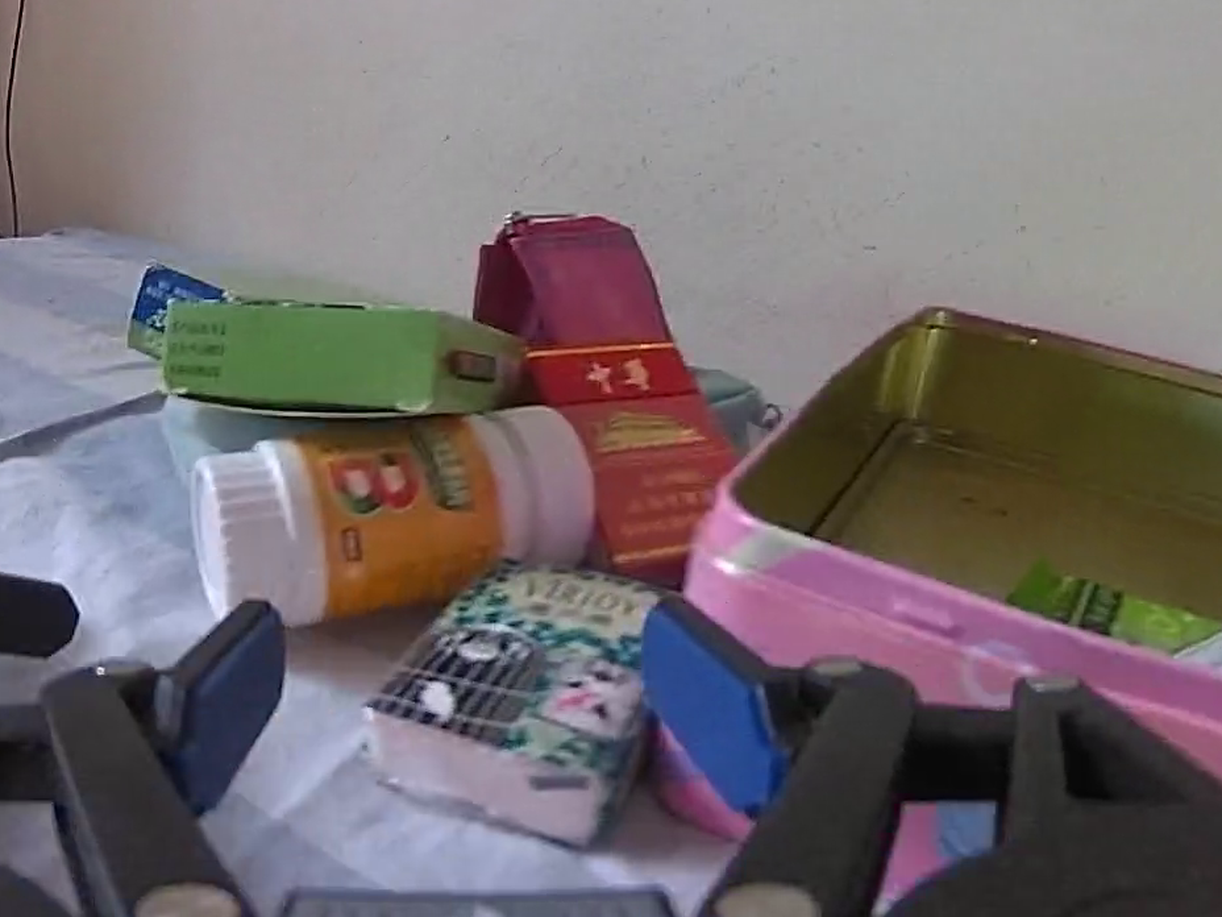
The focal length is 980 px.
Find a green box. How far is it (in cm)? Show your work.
Position in the image: (321, 357)
Opposite edges: (338, 414), (343, 304)
Size in pixels = √((343 - 338)² + (414 - 304)²) = 110 px
True size ≈ 2.8 cm
Depth = focal length × true size / size in pixels = 980 × 2.8 / 110 = 24.9 cm
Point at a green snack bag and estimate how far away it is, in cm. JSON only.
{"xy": [1125, 614], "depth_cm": 23.5}
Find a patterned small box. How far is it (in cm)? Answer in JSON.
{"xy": [519, 700], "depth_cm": 20.2}
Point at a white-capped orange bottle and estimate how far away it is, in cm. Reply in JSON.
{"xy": [387, 528], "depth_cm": 25.0}
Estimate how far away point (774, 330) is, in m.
0.489
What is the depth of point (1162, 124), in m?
0.352
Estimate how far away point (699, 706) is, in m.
0.117
